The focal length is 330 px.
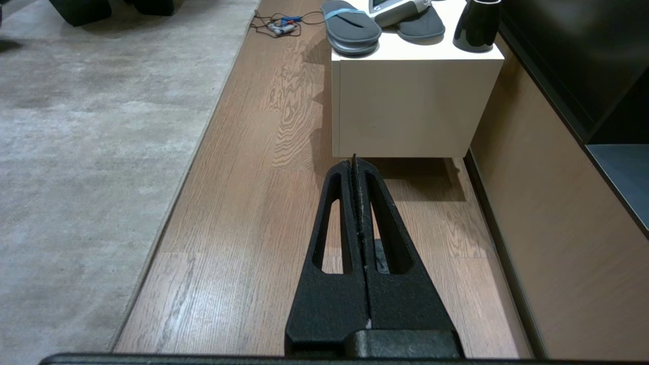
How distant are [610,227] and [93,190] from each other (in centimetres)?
127.1

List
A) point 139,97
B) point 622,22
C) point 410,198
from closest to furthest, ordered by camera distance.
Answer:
point 622,22
point 410,198
point 139,97

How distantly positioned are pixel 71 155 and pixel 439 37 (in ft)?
4.031

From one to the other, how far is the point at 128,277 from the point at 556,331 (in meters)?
0.962

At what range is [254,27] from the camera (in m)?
1.797

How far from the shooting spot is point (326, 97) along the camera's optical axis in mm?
1343

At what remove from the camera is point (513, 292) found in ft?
2.504

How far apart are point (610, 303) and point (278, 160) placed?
884mm

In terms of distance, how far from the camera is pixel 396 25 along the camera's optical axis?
812 millimetres

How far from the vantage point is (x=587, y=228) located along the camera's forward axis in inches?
21.33

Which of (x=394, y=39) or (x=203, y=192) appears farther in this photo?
(x=203, y=192)

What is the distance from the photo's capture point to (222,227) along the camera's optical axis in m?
0.914

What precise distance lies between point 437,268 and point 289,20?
159.0cm

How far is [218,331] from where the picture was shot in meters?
0.728

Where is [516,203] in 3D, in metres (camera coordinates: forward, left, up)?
(0.767, -0.463, -0.061)

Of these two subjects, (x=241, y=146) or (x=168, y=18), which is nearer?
(x=241, y=146)

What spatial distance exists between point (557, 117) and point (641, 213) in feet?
0.820

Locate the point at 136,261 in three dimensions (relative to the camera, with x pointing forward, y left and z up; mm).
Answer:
(838, 483, -217)

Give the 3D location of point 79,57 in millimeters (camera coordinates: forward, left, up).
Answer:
(1594, 1195, 593)

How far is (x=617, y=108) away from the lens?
0.516m

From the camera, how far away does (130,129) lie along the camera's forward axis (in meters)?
1.207

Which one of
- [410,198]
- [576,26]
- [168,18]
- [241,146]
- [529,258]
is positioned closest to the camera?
[576,26]

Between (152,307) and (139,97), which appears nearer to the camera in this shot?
(152,307)
